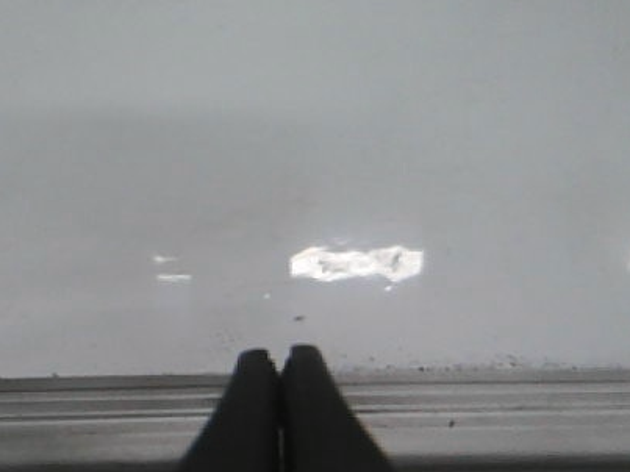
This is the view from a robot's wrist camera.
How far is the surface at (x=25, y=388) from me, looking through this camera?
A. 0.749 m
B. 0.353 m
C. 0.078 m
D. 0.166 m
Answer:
D
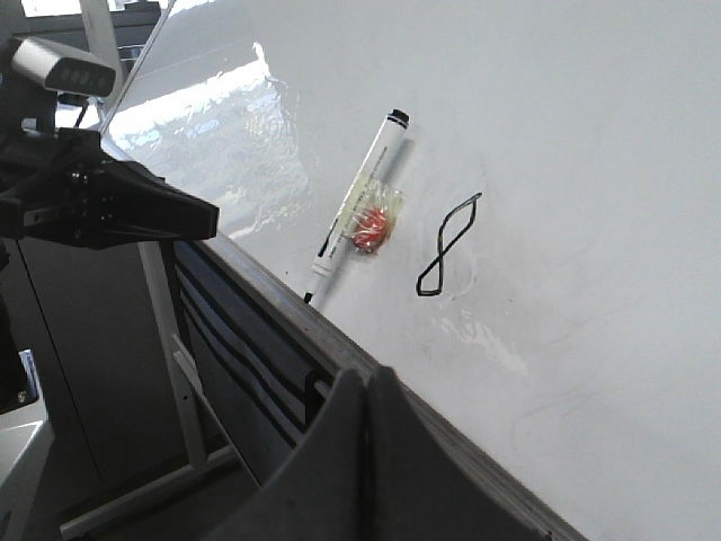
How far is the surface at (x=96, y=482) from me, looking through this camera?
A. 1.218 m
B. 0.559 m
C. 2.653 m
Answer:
A
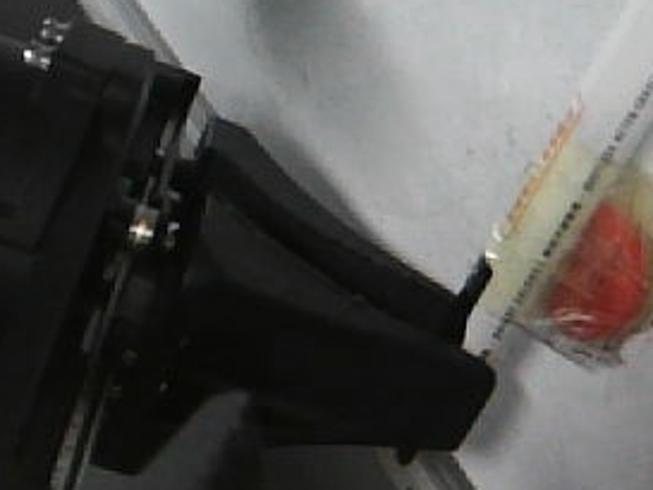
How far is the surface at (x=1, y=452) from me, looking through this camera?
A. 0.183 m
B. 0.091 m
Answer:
A
